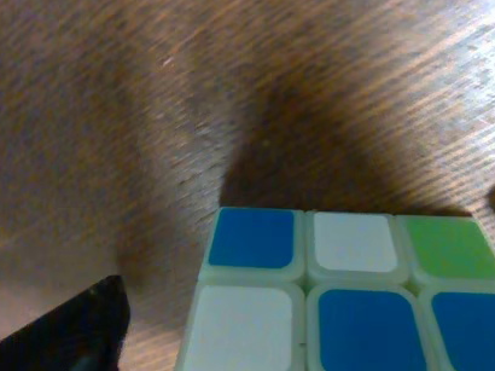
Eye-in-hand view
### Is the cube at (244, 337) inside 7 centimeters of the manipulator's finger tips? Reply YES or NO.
YES

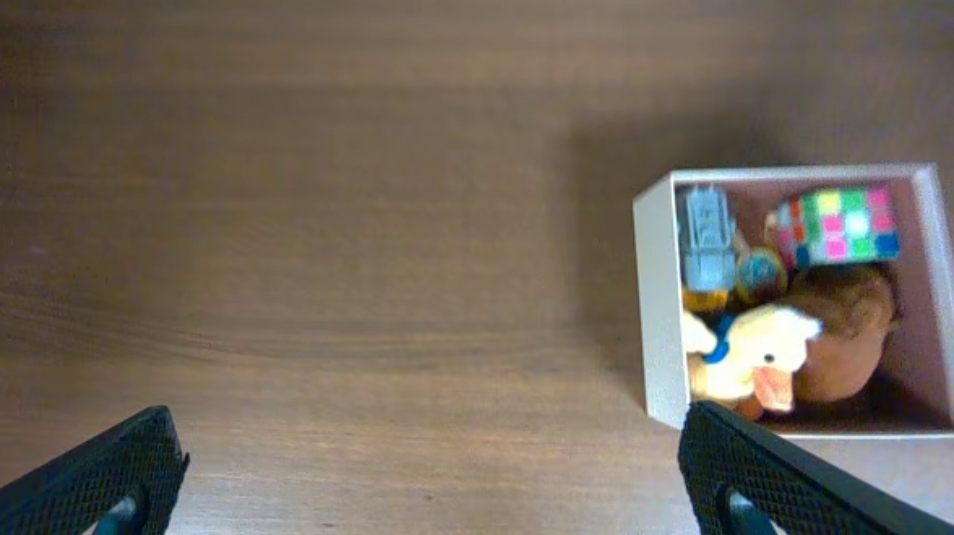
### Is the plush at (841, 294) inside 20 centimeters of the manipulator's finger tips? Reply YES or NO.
NO

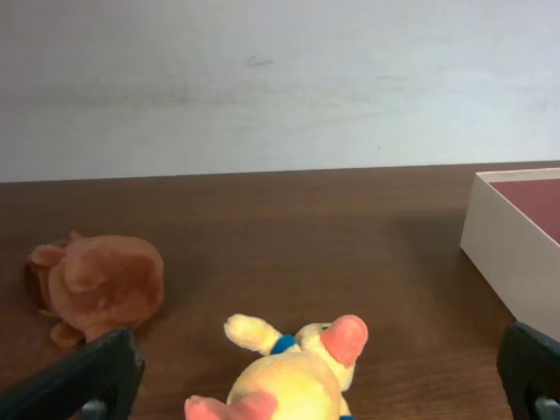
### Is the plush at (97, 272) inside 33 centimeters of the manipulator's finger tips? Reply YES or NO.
YES

